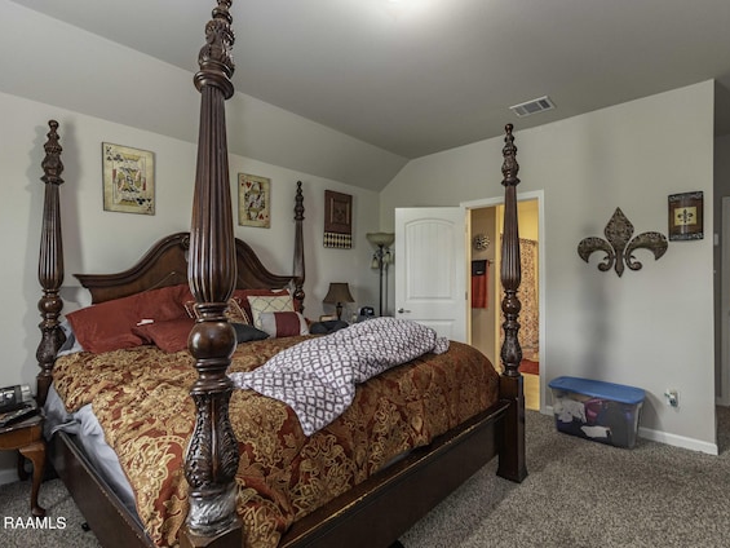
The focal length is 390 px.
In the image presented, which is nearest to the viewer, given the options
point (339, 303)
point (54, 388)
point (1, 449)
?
point (1, 449)

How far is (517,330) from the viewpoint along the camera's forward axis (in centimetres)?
241

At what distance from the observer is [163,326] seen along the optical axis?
257 centimetres

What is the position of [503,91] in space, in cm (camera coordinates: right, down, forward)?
(108, -143, 301)

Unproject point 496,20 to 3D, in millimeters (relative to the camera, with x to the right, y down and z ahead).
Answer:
(743, -1432, 2170)

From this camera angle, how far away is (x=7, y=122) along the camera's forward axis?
2.44 metres

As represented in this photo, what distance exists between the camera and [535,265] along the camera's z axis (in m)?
6.97

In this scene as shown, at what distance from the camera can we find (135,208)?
9.91ft

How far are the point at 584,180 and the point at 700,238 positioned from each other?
97 cm

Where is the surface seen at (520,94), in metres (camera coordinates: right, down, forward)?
(1.24, -1.43, 3.07)

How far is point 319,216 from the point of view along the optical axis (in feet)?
14.5

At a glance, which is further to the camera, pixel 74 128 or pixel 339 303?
pixel 339 303

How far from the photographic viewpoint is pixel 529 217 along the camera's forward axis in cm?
655

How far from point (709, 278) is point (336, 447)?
307 centimetres

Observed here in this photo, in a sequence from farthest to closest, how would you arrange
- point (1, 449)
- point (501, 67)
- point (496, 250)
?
point (496, 250), point (501, 67), point (1, 449)

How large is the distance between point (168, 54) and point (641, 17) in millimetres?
2860

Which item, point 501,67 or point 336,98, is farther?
point 336,98

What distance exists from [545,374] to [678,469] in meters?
1.19

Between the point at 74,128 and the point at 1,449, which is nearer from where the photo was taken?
the point at 1,449

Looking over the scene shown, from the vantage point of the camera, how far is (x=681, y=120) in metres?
2.96

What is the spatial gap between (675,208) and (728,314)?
1.72m

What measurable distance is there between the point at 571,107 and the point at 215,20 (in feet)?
10.6

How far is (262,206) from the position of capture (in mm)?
3863
